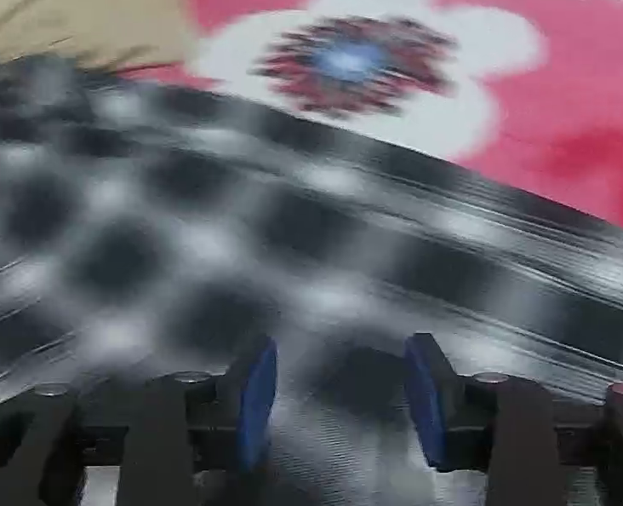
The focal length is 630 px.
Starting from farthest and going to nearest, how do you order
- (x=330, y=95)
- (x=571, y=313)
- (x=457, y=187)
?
(x=330, y=95), (x=457, y=187), (x=571, y=313)

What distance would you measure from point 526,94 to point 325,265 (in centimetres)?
15.1

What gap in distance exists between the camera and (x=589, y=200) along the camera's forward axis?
0.23 metres

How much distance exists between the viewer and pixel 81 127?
239mm

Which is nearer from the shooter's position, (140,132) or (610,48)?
(140,132)

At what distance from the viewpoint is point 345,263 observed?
7.49 inches

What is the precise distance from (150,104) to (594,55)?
8.95 inches

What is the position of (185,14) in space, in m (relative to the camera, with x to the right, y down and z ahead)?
(-0.069, -0.126, 0.320)

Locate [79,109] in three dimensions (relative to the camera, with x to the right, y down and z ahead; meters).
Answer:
(-0.096, -0.057, 0.246)

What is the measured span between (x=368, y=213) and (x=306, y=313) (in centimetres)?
4.5

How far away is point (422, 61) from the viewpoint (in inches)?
11.62

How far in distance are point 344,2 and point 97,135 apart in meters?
0.17

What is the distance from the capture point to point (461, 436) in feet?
0.30

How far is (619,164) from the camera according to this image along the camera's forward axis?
0.25 m

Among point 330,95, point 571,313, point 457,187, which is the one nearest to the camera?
point 571,313

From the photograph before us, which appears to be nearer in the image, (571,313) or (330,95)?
(571,313)

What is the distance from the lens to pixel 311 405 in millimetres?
157

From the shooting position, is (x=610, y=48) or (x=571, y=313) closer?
(x=571, y=313)

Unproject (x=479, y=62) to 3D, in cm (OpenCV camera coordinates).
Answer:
(8.2, -9.3, 29.5)

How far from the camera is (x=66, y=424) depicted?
0.08m

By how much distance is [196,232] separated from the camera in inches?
7.93

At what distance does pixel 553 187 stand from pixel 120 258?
16.2 centimetres

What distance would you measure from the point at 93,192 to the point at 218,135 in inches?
2.05
